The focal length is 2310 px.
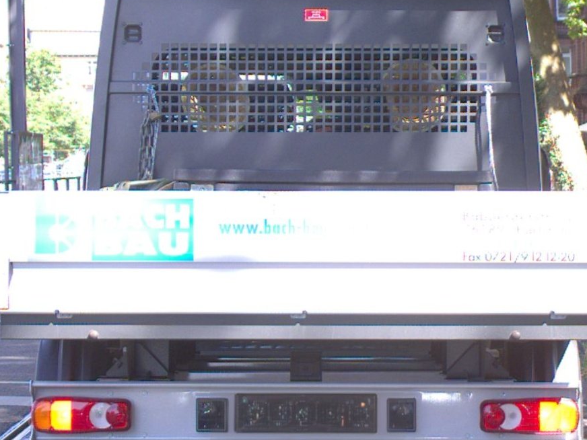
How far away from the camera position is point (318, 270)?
25.0 feet

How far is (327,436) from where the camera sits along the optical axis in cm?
812

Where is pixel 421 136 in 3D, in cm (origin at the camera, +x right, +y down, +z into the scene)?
(56, -36, 1011)

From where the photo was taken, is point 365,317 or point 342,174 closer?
point 365,317

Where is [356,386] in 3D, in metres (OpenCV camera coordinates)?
(0.24, 0.64, 8.86)

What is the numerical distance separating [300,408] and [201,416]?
13.9 inches

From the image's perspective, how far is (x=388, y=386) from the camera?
8.88 m

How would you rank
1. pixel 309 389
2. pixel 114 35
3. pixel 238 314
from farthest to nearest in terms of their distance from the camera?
pixel 114 35, pixel 309 389, pixel 238 314

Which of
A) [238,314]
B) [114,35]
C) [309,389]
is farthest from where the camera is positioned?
[114,35]

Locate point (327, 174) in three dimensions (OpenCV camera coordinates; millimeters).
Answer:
(147, -197, 10028)

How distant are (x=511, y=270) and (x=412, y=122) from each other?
248 centimetres

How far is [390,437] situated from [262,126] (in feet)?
7.71

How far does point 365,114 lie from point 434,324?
2.57 meters

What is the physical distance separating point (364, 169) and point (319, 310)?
2485 mm

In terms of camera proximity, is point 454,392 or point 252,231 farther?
point 454,392

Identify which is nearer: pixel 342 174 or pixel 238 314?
pixel 238 314

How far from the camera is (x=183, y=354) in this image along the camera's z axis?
8.41 metres

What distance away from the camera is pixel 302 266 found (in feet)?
25.0

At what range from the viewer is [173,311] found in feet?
25.0

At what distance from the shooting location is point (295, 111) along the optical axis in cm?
998

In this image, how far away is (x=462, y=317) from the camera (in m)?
7.58

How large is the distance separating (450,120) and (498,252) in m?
2.56

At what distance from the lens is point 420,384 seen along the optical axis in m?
8.84
